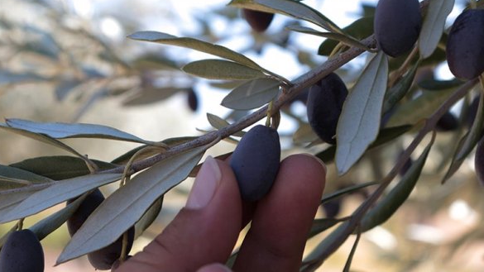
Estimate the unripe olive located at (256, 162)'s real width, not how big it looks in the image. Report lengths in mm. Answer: 14 millimetres
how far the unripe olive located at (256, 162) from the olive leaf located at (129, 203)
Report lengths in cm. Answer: 3.8 centimetres
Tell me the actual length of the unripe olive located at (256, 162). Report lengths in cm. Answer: 2.2 centimetres
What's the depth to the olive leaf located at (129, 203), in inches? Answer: 12.8 inches
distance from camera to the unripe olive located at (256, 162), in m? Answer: 0.325 metres
